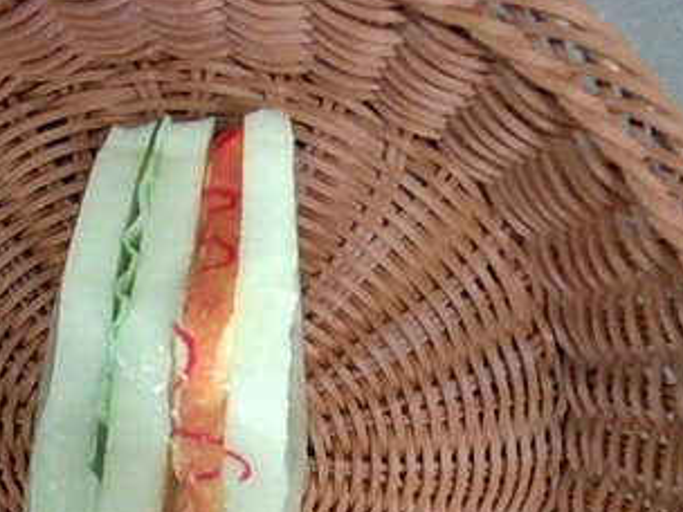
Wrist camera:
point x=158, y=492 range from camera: 160 mm.
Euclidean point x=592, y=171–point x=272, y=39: 78 mm.
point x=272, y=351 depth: 178 mm.
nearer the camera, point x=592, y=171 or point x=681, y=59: Point x=592, y=171.
